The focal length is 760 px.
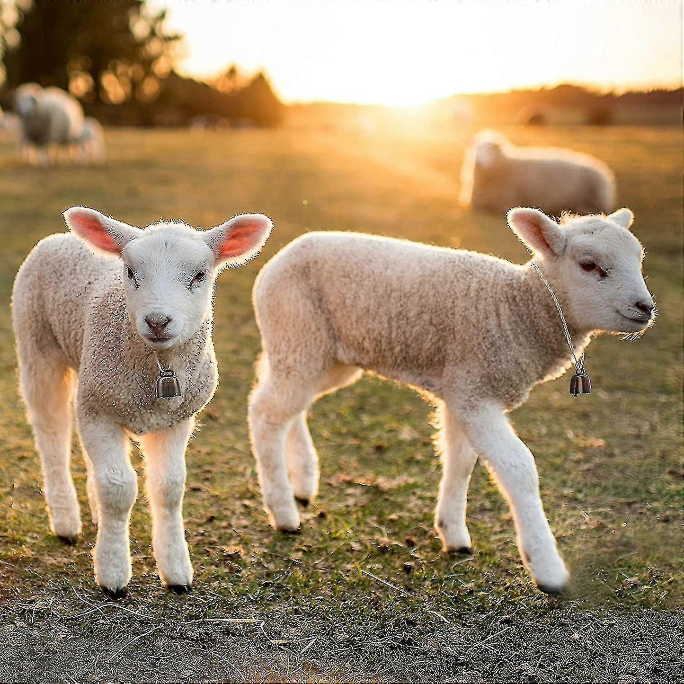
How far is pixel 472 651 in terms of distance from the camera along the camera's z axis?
10.5 ft

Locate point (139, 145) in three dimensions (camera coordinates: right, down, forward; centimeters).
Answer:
(-748, -727, 2809)

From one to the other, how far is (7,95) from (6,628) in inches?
1687

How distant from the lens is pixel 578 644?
3.23 meters

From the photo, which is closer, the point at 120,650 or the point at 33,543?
the point at 120,650

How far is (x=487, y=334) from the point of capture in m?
3.55

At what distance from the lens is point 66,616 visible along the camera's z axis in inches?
130

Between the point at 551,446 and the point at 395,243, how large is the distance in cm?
220

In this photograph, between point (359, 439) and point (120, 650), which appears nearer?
point (120, 650)

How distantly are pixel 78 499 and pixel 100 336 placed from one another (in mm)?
1579

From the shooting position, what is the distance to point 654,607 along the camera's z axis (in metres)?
3.50

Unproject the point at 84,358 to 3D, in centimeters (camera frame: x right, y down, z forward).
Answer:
(-112, 7, 330)

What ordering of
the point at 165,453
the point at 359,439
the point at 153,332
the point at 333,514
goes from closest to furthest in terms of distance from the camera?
the point at 153,332 < the point at 165,453 < the point at 333,514 < the point at 359,439

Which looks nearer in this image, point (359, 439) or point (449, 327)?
point (449, 327)

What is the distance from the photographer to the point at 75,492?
13.5 ft

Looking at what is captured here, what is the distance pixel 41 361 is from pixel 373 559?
192cm

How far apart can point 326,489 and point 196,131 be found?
39299 millimetres

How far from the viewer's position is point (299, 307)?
384cm

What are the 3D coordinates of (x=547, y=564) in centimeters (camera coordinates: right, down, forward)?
(88, 96, 327)

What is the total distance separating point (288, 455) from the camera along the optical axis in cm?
438

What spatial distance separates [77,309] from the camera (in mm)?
3498

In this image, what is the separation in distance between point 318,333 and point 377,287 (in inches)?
15.0

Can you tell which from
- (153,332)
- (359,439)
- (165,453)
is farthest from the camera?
(359,439)
